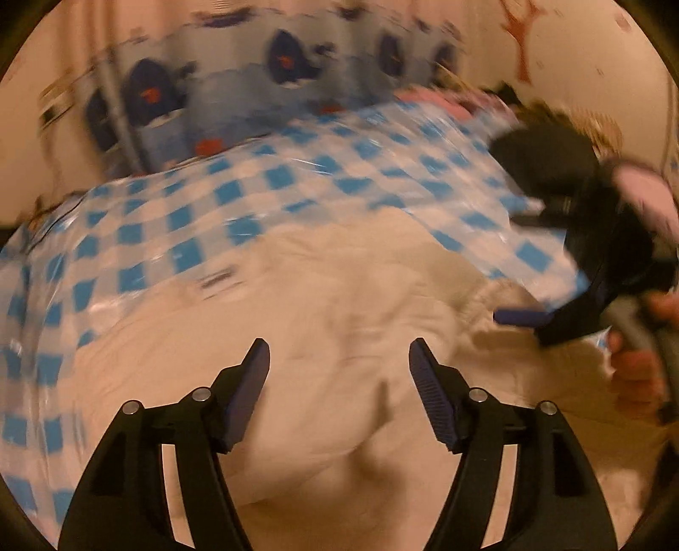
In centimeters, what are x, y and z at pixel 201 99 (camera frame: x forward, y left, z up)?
(54.5, 38.1, 50.0)

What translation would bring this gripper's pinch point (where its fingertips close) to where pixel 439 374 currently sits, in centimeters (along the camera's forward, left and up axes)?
(-4.3, -3.8, -0.2)

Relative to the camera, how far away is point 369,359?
205mm

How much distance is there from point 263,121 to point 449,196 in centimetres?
61.1

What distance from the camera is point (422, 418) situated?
0.164 meters

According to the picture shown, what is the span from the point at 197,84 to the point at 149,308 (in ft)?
2.100

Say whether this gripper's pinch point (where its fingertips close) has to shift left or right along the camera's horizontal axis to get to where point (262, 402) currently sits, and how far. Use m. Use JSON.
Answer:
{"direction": "left", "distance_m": 0.057}

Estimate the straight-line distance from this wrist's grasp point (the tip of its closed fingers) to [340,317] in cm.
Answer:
10.5

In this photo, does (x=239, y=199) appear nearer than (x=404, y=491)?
No

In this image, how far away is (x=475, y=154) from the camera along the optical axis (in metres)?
0.556

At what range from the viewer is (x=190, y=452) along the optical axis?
50 millimetres

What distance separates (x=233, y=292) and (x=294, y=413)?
17.7 centimetres

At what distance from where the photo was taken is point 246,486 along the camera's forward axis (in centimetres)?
13.6

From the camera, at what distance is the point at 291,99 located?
0.704 meters

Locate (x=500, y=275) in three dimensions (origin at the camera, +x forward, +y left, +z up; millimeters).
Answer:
(288, -207, 2)

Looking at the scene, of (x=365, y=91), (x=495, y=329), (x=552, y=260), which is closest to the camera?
(x=495, y=329)

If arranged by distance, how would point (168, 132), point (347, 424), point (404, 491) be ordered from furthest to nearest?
point (168, 132), point (347, 424), point (404, 491)

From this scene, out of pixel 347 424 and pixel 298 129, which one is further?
pixel 298 129

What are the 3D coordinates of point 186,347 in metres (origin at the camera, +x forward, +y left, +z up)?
(0.237, 0.157, -0.075)

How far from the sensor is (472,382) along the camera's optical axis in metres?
0.187

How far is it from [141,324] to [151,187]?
1.344ft

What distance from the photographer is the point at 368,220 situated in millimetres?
369

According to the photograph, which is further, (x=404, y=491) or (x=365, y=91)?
(x=365, y=91)

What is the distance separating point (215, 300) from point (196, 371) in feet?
0.347

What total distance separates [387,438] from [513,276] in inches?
10.13

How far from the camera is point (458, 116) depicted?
26.61 inches

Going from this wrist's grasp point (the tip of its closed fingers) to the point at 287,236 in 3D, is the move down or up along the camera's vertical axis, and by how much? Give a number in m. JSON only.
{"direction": "up", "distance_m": 0.093}
